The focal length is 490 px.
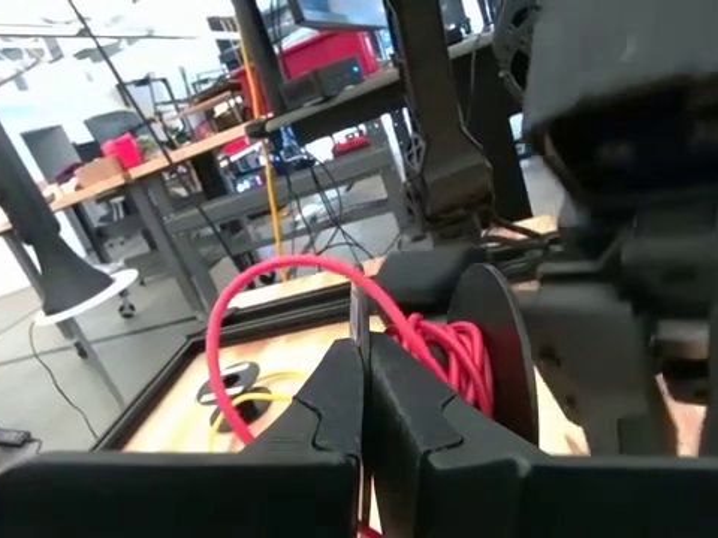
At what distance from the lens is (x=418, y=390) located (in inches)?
2.96

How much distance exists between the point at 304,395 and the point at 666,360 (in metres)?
0.10

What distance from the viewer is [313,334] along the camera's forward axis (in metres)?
0.58

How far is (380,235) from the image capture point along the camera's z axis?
242.2 centimetres

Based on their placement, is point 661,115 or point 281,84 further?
point 281,84

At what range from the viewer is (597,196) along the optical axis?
135 millimetres

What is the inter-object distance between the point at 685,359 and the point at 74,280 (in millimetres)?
1864

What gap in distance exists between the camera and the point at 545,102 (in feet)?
0.36

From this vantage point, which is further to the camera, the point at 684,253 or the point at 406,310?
the point at 406,310

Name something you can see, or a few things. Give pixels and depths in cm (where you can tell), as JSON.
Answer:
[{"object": "coil", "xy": [449, 356]}, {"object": "black round disc", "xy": [500, 351], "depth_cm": 12.2}]

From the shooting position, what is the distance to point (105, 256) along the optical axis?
10.553ft

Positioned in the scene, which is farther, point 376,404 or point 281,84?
point 281,84

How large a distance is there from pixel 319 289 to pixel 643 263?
0.54m

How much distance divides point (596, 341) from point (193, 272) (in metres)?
2.58

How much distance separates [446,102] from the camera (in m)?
0.46

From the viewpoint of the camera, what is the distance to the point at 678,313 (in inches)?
4.97

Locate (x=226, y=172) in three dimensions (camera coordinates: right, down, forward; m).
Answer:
(-0.803, -0.581, 2.869)

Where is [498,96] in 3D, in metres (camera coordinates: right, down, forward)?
(0.236, -0.295, 0.849)
